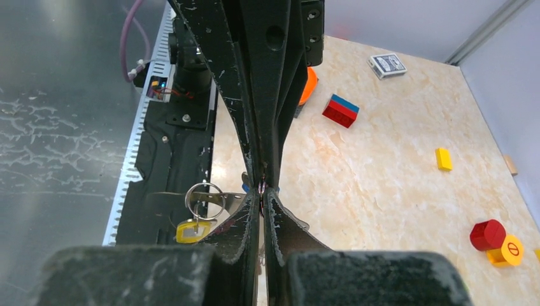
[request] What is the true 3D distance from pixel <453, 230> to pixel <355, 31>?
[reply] 0.563m
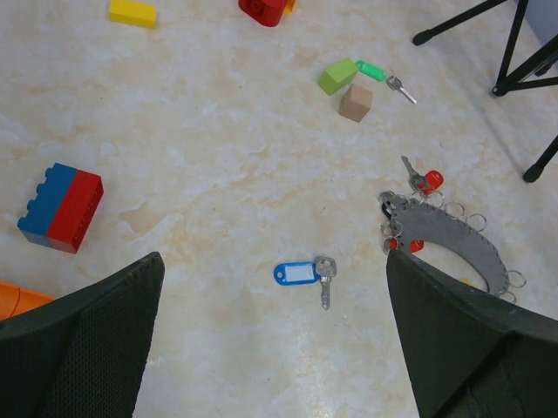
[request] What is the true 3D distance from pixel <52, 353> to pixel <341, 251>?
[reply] 0.348m
